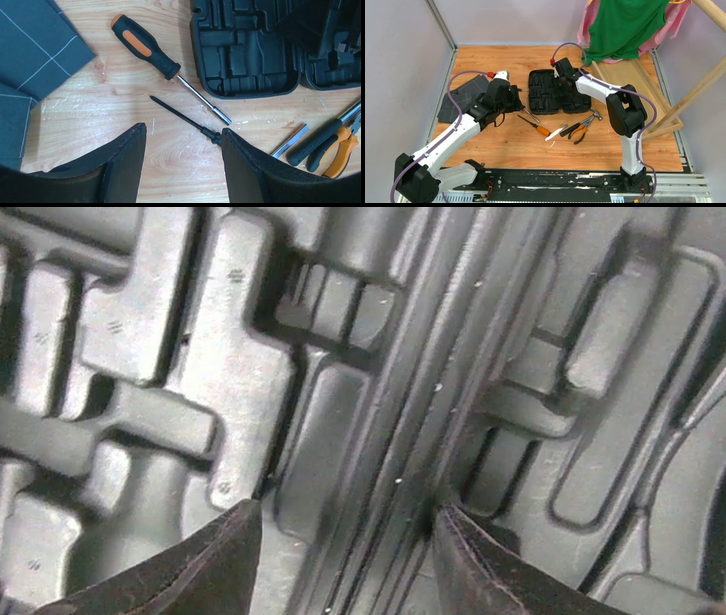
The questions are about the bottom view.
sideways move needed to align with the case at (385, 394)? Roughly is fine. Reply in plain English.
I need to move sideways to line up with the case at (385, 394), and the move is 1 centimetre right.

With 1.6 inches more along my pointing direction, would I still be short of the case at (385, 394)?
no

